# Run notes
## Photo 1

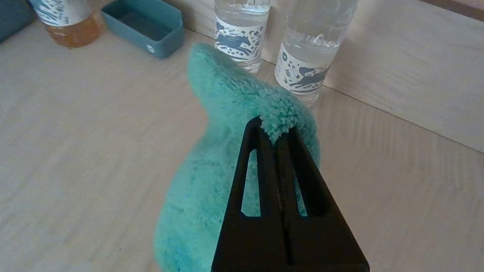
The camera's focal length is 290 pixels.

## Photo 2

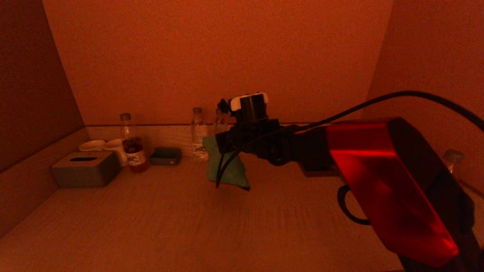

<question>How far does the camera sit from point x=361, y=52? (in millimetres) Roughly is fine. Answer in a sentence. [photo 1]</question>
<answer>The photo places point x=361, y=52 at a depth of 355 millimetres.</answer>
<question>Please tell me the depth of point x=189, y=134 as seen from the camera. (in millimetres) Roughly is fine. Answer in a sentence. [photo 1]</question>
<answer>Point x=189, y=134 is at a depth of 370 millimetres.</answer>
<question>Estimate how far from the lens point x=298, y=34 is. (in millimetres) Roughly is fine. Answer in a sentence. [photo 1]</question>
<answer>The depth of point x=298, y=34 is 320 millimetres.</answer>
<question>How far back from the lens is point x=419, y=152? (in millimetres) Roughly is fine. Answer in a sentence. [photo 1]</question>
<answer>The estimated depth of point x=419, y=152 from the camera is 372 millimetres.</answer>
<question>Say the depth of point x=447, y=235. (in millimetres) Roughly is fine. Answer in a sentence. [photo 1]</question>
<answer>The range from the camera to point x=447, y=235 is 316 millimetres.</answer>
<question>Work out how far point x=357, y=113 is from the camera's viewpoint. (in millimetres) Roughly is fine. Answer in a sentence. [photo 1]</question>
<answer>Along the camera's viewing axis, point x=357, y=113 is 400 millimetres out.</answer>
